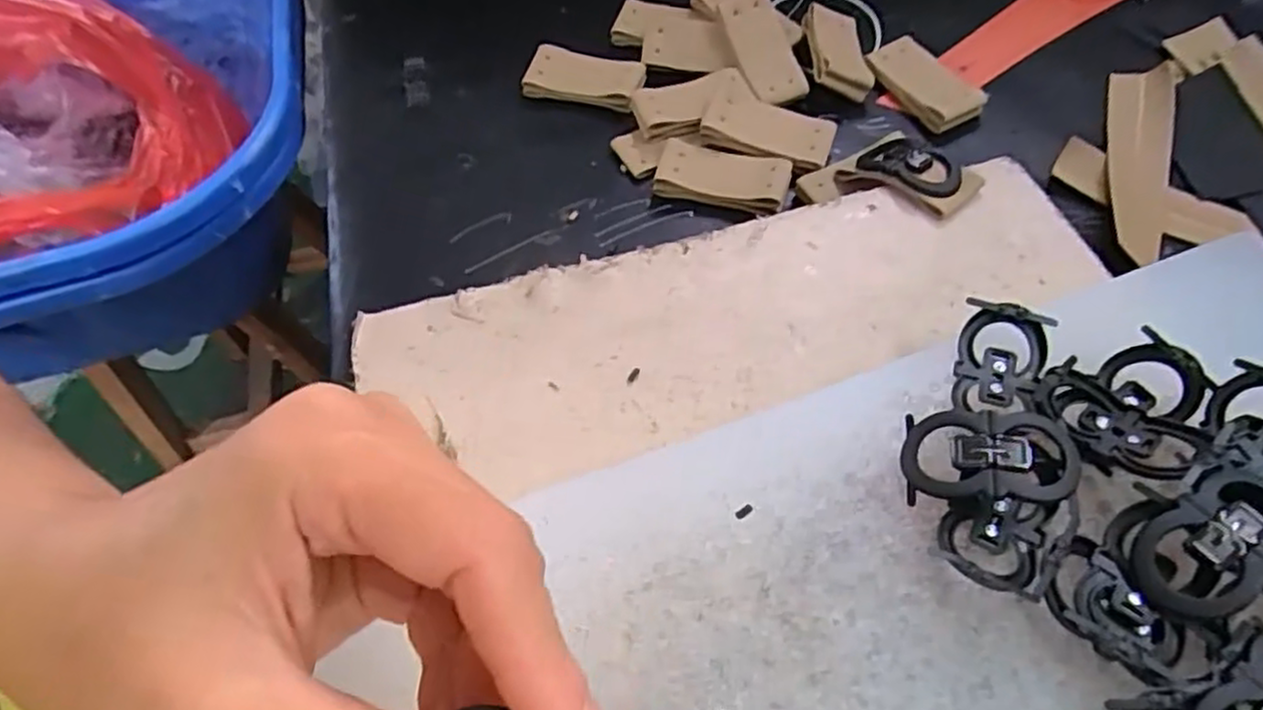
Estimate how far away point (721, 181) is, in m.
0.345
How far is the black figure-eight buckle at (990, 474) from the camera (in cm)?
21.5
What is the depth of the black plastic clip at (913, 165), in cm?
32.2
